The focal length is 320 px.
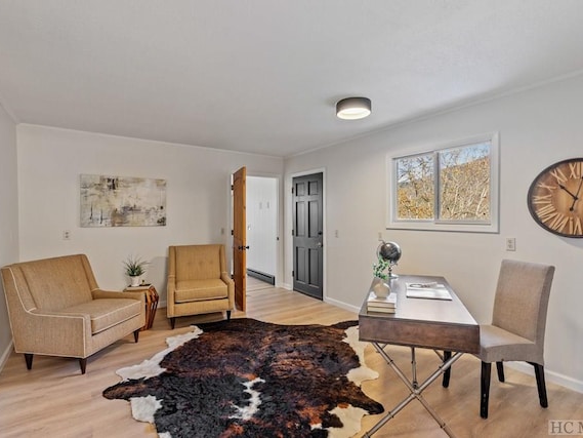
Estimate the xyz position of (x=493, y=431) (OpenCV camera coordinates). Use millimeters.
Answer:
(1261, 1325, 1994)

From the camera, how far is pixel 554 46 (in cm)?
209

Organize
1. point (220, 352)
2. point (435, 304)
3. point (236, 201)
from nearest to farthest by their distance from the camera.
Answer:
point (435, 304)
point (220, 352)
point (236, 201)

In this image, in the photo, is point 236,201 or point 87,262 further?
point 236,201

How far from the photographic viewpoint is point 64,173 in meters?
3.98

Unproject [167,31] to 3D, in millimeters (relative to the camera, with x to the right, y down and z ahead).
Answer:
(-738, -1117, 1878)

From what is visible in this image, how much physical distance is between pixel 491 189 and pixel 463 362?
5.32ft

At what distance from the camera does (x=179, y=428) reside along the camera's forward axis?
78.2 inches

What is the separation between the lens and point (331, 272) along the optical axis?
16.0 ft

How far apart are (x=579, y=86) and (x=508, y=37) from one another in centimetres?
104

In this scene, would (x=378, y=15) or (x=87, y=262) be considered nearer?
(x=378, y=15)

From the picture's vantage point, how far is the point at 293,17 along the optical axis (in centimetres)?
176

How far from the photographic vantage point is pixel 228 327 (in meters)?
3.80

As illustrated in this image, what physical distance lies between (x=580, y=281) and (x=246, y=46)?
3.02m

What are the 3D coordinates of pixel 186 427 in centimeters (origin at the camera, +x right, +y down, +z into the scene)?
(-66, 131, 199)

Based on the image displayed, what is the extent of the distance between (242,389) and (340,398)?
749 millimetres

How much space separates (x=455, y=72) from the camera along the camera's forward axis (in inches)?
96.5

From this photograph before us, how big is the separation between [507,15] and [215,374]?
3176 mm

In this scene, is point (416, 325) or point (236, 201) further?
point (236, 201)

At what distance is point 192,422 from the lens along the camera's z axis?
2046mm

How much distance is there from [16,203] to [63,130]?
40.8 inches

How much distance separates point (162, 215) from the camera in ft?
15.3

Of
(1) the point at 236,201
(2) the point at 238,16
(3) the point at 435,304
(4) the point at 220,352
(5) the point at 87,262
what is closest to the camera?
(2) the point at 238,16
